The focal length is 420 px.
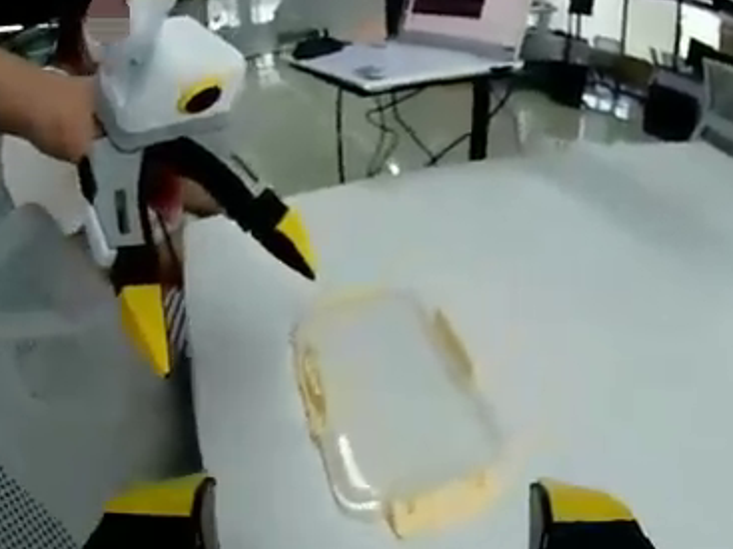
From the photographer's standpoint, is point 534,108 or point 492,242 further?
point 534,108

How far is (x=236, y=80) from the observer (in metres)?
0.203

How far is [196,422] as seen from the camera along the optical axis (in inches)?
10.57

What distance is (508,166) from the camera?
0.605 metres

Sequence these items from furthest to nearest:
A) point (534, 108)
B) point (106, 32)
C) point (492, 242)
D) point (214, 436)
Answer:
point (534, 108) > point (492, 242) > point (214, 436) > point (106, 32)

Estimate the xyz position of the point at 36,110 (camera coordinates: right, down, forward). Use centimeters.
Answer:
(-20.6, -10.7, 19.1)

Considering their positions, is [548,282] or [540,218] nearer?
[548,282]

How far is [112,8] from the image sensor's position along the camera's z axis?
6.08 inches

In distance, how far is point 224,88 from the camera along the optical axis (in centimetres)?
20.1

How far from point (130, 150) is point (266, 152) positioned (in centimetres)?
299.5

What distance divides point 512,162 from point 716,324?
0.400 meters

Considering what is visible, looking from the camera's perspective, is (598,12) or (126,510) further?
(598,12)

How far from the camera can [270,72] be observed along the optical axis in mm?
4422

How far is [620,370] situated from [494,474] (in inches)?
5.47

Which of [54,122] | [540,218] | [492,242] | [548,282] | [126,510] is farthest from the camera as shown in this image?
[540,218]

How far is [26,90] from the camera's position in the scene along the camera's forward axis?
18.8 cm

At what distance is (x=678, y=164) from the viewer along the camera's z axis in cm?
66.3

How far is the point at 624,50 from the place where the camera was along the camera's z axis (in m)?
4.021

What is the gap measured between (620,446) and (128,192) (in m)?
0.338

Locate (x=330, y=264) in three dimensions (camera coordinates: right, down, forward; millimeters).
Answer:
(-35, -10, 410)

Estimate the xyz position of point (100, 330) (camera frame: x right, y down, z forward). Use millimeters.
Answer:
(-178, 35, 243)

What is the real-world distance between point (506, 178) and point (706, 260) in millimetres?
299

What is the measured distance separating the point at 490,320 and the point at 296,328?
6.20 inches
